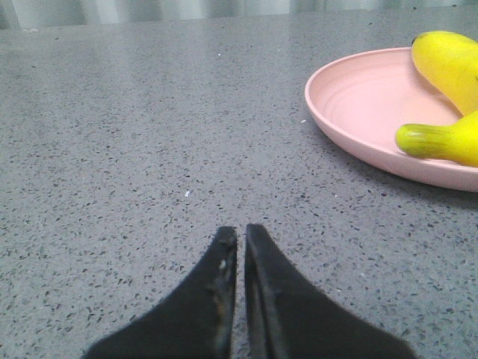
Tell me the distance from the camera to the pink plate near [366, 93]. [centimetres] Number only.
31.7
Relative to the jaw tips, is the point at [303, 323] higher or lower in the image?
lower
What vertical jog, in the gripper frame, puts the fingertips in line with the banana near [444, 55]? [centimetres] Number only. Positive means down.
-5.1
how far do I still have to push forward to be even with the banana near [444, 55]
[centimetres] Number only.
18.8
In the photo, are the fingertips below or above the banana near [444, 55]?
below
